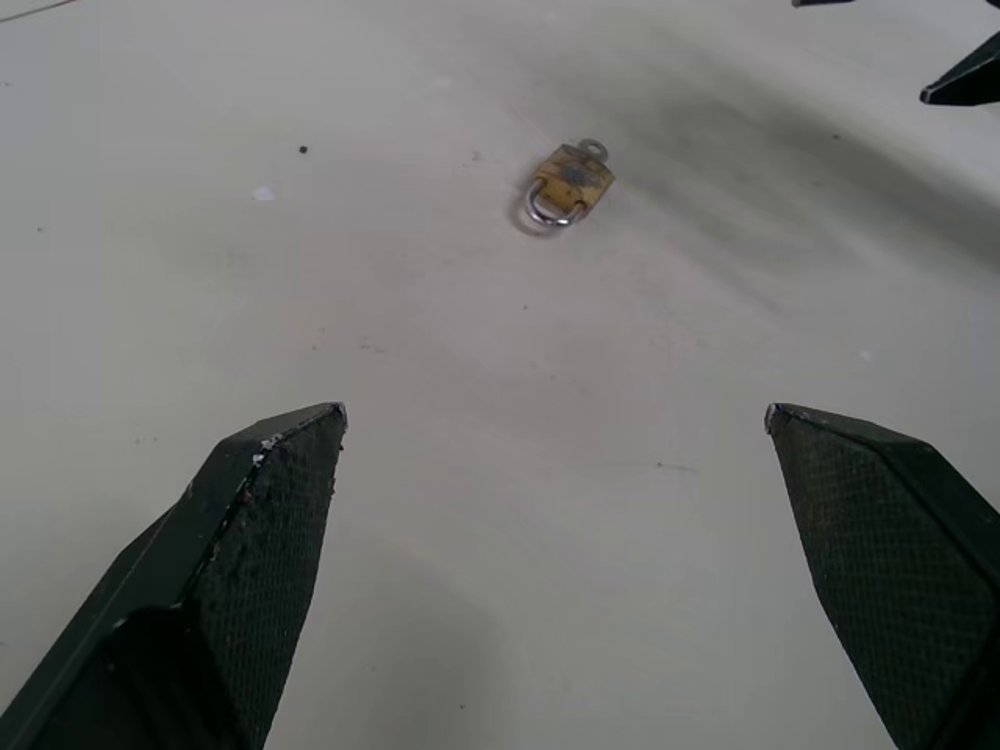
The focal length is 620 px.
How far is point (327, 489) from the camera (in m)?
0.092
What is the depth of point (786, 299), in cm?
21.8
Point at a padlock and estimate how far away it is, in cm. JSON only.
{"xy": [566, 183], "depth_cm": 20.9}
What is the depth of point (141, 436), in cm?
12.6
